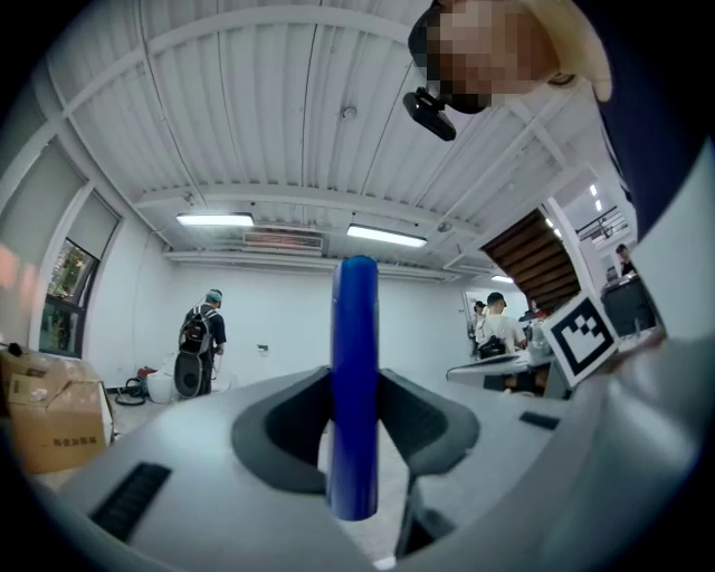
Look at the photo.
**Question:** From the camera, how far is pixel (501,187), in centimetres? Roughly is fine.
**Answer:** 159 cm

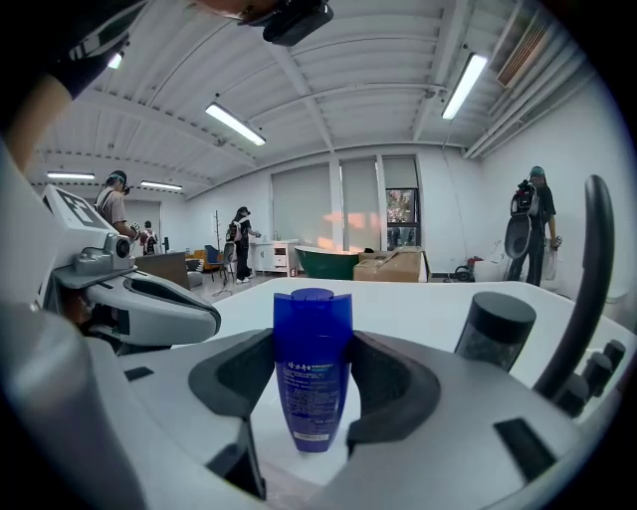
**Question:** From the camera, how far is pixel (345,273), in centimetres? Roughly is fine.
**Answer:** 252 cm

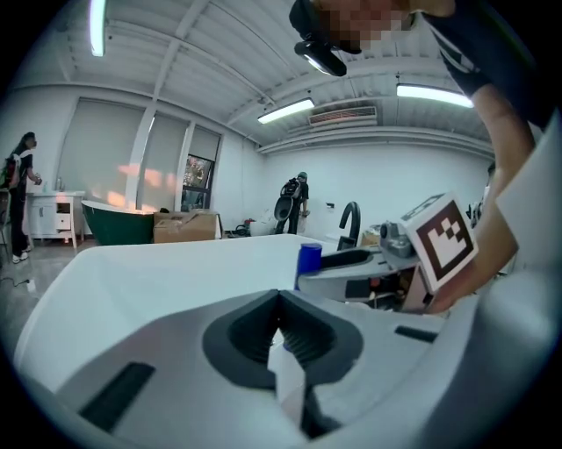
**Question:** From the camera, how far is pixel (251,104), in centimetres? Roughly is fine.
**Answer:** 193 cm

